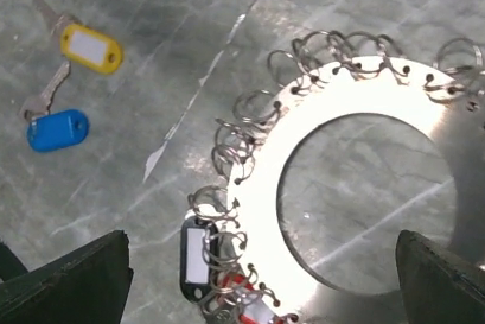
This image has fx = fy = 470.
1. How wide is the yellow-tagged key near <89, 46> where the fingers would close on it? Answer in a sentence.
The yellow-tagged key near <89, 46> has a width of 2.2 centimeters.
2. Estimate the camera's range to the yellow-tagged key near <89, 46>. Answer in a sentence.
Relative to the camera, the yellow-tagged key near <89, 46> sits at a depth of 28.8 centimeters.
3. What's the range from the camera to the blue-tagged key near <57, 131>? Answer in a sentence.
The camera depth at the blue-tagged key near <57, 131> is 29.4 centimeters.
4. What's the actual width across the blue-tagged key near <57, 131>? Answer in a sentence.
Side to side, the width of the blue-tagged key near <57, 131> is about 2.3 centimeters.
